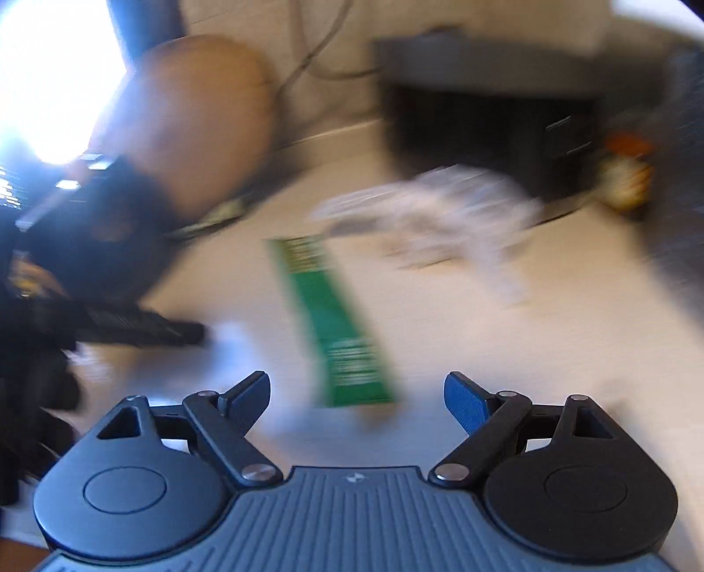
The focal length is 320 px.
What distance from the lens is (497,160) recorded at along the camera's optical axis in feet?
0.984

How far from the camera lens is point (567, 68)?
220 mm

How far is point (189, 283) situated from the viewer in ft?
1.311

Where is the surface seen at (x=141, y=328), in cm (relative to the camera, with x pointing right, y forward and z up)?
(-18.6, 24.6, -2.5)

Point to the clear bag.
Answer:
(441,206)

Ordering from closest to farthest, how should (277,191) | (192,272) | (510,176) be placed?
(510,176), (192,272), (277,191)

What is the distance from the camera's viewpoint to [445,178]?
301mm

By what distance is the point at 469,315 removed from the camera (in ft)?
0.936

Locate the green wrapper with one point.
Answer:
[335,320]

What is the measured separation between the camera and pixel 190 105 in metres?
0.402

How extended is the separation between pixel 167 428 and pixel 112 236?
353mm

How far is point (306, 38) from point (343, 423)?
0.610 meters

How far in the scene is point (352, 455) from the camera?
213 mm

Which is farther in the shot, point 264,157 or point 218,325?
point 264,157

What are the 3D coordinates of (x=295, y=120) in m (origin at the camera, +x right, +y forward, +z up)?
(-0.110, 0.555, 0.343)

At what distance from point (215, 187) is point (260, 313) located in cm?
25.6

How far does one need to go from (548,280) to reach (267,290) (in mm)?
304

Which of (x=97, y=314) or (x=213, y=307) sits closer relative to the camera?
(x=97, y=314)

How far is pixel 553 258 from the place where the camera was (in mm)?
319
